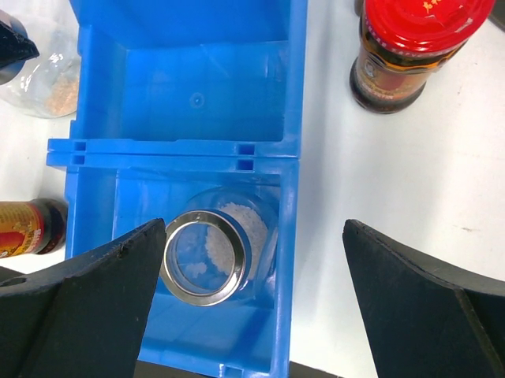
Input: hmm, the white-granule jar at (x=209, y=256)... left of my hand or right?
1: right
2: left
Output: 2
Input: Is the white-granule jar at (x=209, y=256) still farther away than 0.4 in along the line the tool tip is pointing?
1: No
2: Yes
Output: 2
